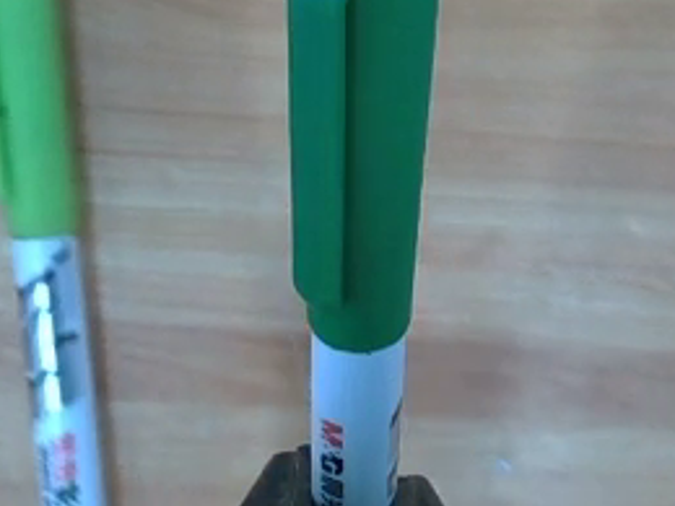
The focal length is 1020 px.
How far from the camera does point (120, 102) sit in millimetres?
166

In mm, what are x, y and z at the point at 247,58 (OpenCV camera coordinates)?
(-14, -31, 166)

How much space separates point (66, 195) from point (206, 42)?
0.033 m

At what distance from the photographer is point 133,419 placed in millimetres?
172

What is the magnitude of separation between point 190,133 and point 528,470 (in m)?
0.082

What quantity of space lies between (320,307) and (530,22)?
0.086 m

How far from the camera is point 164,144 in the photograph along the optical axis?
167 mm

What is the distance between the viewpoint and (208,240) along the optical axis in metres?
0.169

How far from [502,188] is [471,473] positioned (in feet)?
0.164

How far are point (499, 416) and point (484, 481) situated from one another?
1.2 centimetres

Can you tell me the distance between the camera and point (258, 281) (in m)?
0.170

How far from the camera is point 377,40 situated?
8.1 cm

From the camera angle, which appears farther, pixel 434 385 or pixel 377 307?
pixel 434 385

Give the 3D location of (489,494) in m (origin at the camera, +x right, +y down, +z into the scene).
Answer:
(0.027, 0.043, 0.177)

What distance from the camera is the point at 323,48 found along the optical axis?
0.082 meters

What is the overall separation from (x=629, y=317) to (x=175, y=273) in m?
0.078

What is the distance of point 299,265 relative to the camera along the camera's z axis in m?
0.098

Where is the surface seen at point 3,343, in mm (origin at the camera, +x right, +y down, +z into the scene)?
(-56, 15, 170)

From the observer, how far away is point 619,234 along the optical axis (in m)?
0.172

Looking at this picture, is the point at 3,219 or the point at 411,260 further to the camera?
the point at 3,219
